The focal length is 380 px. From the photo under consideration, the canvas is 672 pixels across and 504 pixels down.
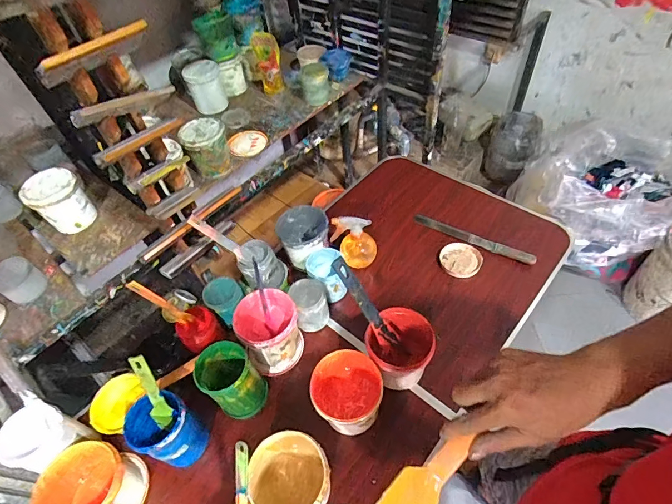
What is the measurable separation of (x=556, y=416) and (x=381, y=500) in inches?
7.75

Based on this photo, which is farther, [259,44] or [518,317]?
[259,44]

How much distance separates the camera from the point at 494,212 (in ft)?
3.38

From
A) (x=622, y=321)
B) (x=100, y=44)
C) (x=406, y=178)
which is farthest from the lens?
(x=622, y=321)

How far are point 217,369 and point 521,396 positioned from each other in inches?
22.53

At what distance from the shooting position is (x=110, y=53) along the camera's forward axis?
0.58m

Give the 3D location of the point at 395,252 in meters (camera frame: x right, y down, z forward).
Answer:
(0.154, 0.001, 0.986)

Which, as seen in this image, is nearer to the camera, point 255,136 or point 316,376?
point 316,376

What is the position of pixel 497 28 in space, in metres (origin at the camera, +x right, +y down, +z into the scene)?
(0.634, -0.876, 1.491)

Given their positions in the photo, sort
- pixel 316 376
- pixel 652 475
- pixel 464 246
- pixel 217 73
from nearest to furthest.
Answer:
1. pixel 652 475
2. pixel 316 376
3. pixel 464 246
4. pixel 217 73

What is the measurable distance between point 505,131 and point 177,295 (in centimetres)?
177.8

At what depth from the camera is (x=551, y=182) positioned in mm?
1476

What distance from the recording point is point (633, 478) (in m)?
0.31

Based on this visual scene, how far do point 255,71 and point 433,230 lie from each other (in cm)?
90.8

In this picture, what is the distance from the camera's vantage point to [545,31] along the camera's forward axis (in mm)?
1711

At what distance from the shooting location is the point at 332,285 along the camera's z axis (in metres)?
0.85

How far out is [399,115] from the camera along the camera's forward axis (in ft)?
6.68

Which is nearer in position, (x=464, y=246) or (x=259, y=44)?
(x=464, y=246)

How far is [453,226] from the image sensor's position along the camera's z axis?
40.25 inches

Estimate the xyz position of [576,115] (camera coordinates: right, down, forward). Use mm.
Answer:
(1114, -633, 1761)

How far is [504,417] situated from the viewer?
0.35 meters

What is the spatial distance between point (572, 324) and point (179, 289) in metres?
1.72

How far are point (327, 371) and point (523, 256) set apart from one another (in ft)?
1.84
